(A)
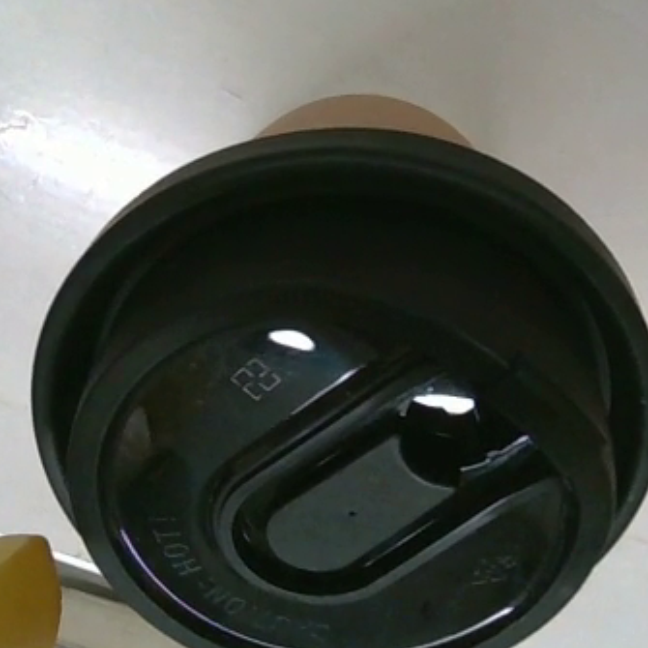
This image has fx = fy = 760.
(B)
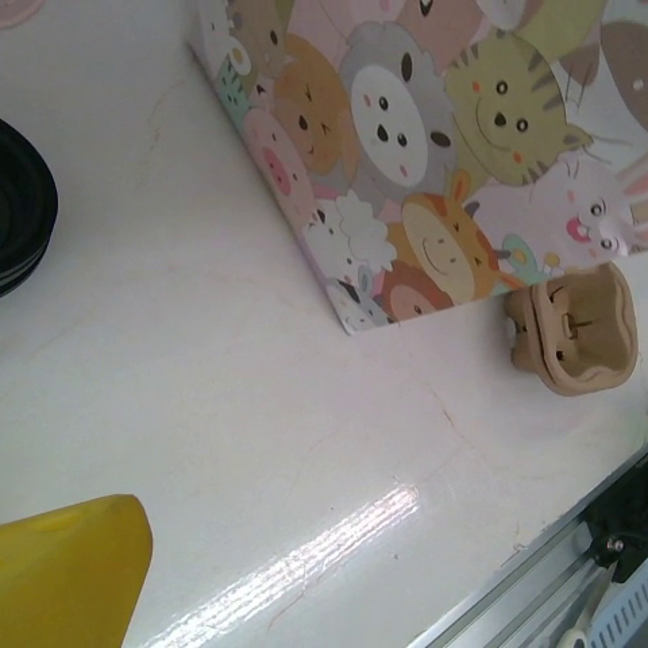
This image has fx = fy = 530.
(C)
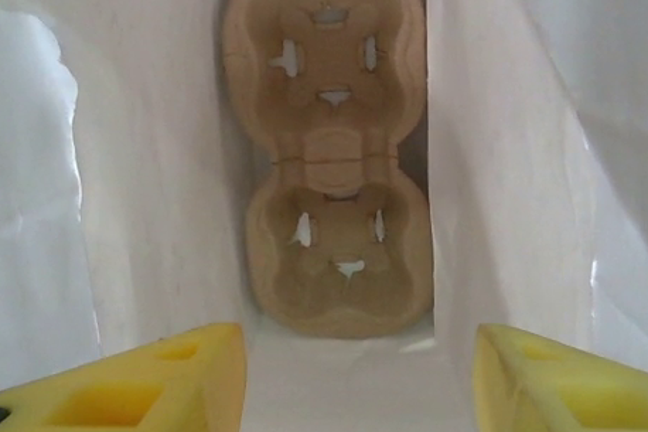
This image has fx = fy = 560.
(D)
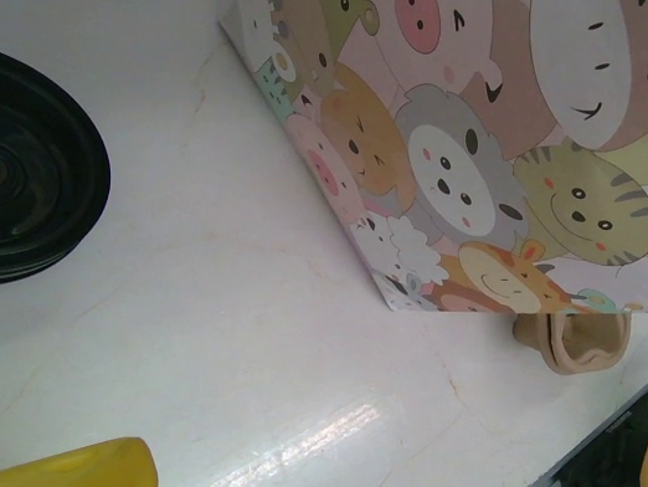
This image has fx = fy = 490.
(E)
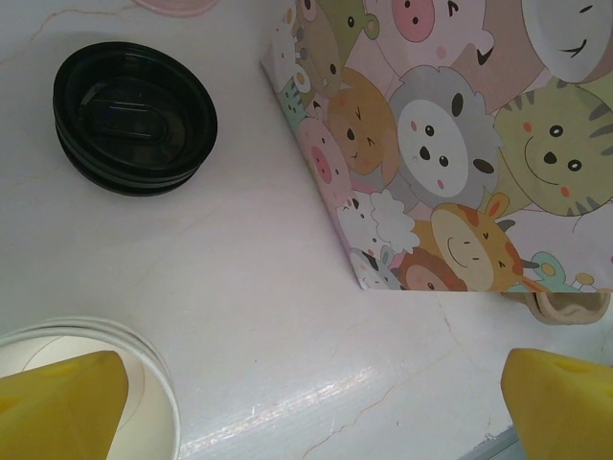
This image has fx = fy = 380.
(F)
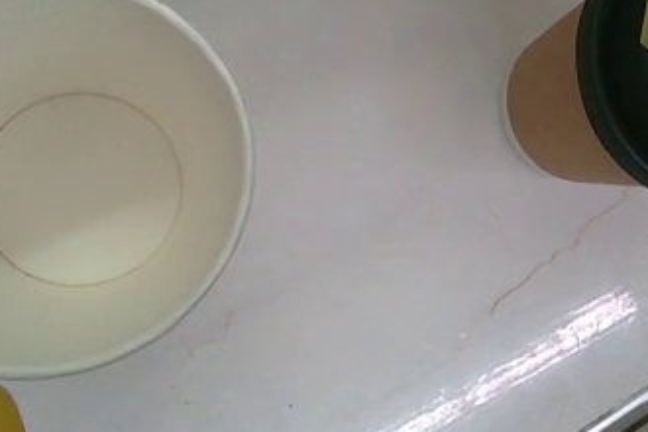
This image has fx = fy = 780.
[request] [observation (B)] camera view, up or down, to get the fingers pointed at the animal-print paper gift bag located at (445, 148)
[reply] up
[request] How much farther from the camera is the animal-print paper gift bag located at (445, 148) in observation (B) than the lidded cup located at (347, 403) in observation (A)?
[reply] 12 cm
